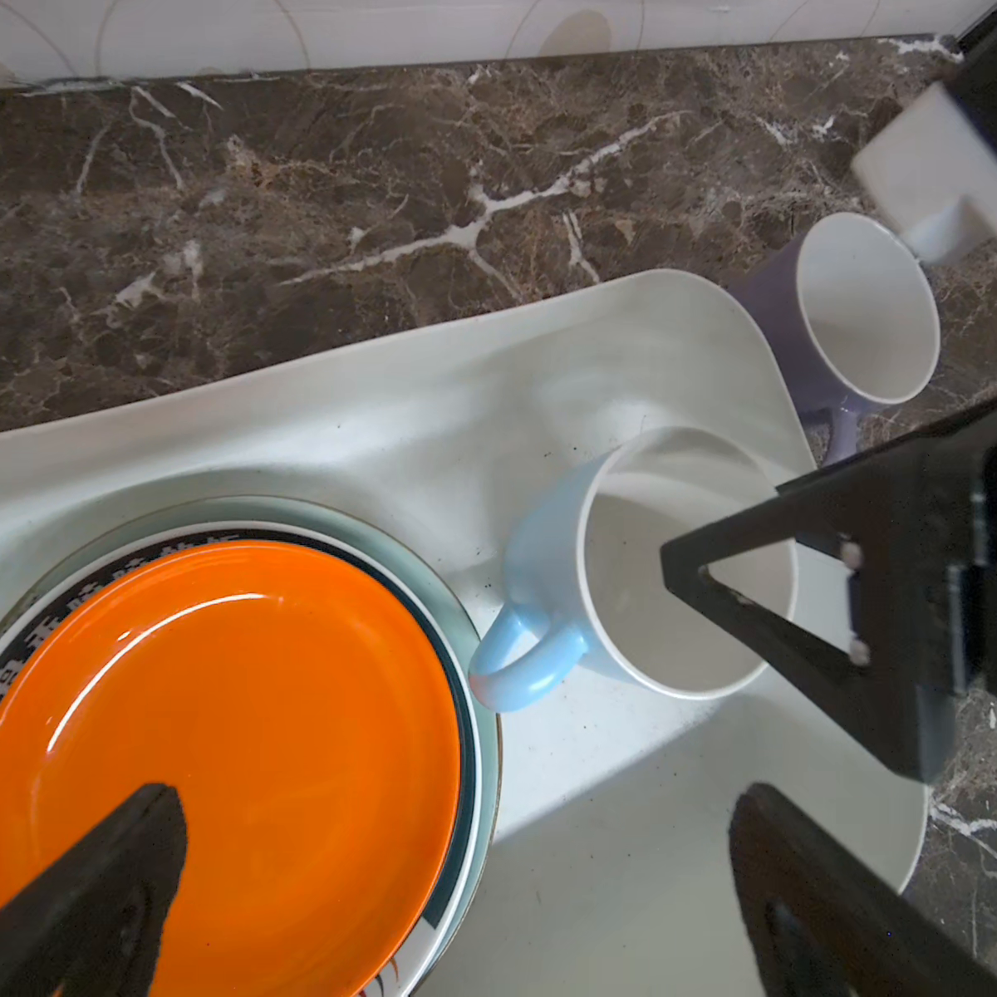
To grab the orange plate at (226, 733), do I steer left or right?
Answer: left
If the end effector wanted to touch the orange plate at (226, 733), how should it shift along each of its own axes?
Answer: left 8.0 cm, down 7.0 cm, forward 8.2 cm
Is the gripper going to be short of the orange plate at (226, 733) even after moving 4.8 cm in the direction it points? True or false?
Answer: true
